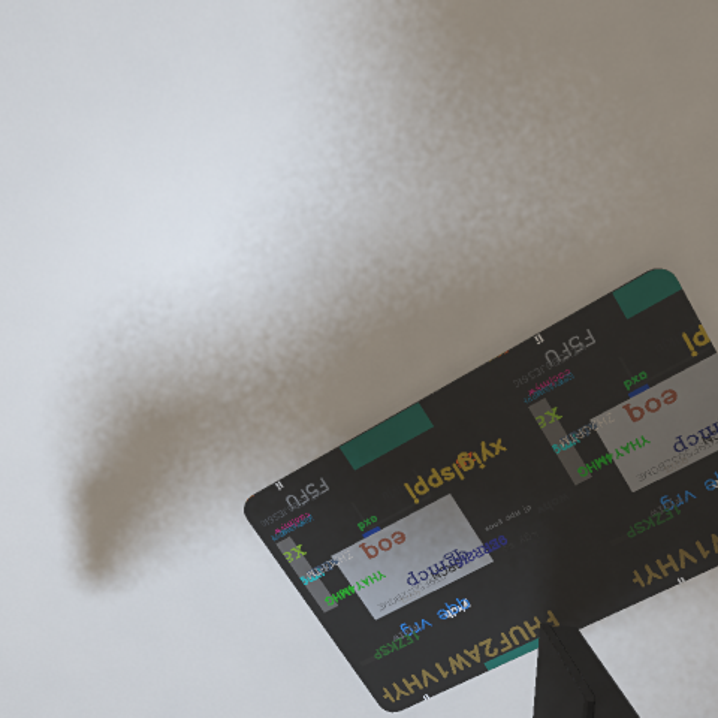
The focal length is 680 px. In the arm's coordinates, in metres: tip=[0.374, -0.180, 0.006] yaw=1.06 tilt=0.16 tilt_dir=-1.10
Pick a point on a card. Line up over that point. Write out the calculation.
Card: at (528, 497)
Where the gripper would land: (280, 573)
Offset right in the image ≈ 0.045 m
Offset up in the image ≈ 0.020 m
Image right, in the arm's axes = (cos(yaw), sin(yaw)) = (cos(1.06), sin(1.06)) = (0.489, 0.872)
Image up, in the arm's axes = (-sin(yaw), cos(yaw)) = (-0.872, 0.489)
Move = offset right * image right + offset up * image up = 0.045 * (0.489, 0.872) + 0.020 * (-0.872, 0.489) = (0.005, 0.049) m
New position = tip + move = (0.374, -0.180) + (0.005, 0.049) = (0.379, -0.131) m
Length of the move = sqrt(0.005^2 + 0.049^2) = 0.049 m
Lined up before moving (within 0.02 m)? 0.049 >= 0.02, so no
